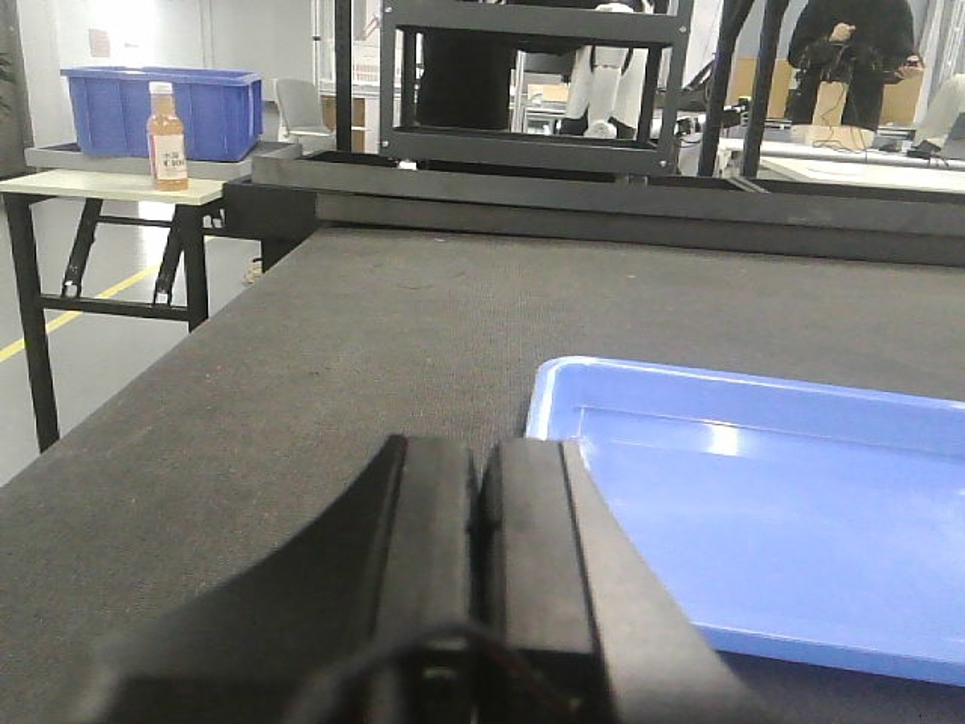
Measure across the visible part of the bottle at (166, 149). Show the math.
Actual span ≈ 20.3 cm
Edge pixels: (161, 82), (170, 191)
Span in the image = √((170 − 161)² + (191 − 82)²) = 109 px
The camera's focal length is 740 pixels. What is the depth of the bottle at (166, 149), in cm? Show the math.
Depth = focal length × actual span / span in the image = 740 × 20.3 / 109 = 137.8 cm
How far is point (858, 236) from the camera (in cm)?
101.1
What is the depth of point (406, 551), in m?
0.08
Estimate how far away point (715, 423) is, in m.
0.52
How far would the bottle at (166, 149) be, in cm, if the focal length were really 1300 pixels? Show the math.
Depth = focal length × actual span / span in the image = 1300 × 20.3 / 109 = 242.1 cm
